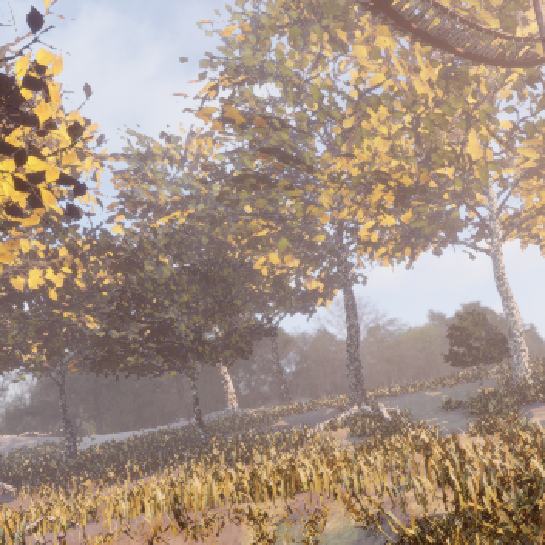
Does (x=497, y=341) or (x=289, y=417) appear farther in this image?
(x=289, y=417)

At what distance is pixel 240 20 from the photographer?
151 feet

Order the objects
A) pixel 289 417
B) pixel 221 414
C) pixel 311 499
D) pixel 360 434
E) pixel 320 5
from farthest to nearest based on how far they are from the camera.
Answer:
pixel 221 414 → pixel 289 417 → pixel 320 5 → pixel 360 434 → pixel 311 499

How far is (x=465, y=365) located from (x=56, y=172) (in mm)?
30240

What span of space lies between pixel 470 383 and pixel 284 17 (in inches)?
1330

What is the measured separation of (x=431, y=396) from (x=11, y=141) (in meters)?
36.2

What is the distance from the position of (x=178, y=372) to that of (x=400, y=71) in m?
28.1

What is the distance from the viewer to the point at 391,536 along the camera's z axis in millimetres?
10492

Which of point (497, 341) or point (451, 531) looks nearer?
point (451, 531)

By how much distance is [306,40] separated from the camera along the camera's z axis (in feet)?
145

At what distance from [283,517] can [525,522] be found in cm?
671

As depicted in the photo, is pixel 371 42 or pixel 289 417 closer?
pixel 371 42

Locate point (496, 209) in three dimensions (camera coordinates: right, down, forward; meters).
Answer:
(17.83, -4.68, 39.48)

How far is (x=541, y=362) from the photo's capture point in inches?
1634

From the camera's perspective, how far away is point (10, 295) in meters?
41.8

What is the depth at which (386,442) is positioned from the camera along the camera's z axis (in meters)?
23.3

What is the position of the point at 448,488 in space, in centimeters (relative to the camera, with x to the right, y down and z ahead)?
(485, 598, 1255)

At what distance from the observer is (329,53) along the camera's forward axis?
4614 centimetres

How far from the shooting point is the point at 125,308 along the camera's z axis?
35.7m

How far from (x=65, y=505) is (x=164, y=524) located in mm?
10178

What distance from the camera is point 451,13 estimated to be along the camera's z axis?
88.9 feet

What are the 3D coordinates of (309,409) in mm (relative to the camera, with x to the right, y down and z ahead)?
(3997, 14808, 50452)

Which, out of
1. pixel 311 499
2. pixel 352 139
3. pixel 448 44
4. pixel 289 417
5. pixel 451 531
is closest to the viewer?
pixel 451 531
